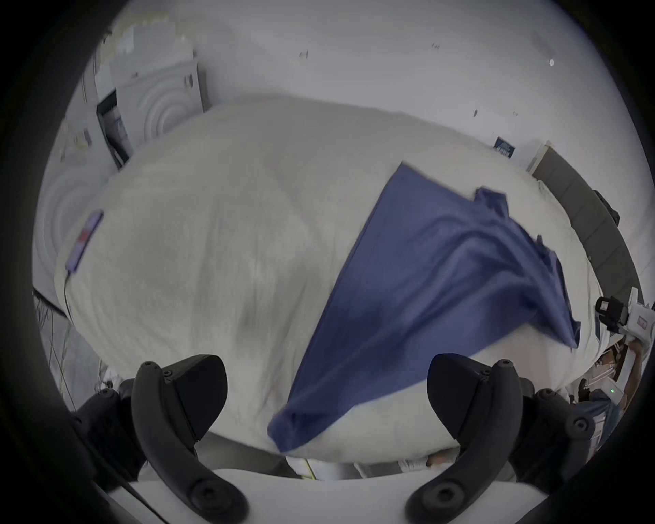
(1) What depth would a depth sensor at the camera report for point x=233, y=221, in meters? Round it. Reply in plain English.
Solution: Seen from the camera, point x=233, y=221 lies at a depth of 0.26 meters.
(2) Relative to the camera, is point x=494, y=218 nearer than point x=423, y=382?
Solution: no
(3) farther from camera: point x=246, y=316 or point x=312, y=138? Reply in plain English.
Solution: For point x=246, y=316 versus point x=312, y=138, the deeper object is point x=312, y=138.
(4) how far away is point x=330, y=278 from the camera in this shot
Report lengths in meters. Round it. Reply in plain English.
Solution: The depth of point x=330, y=278 is 0.23 meters.
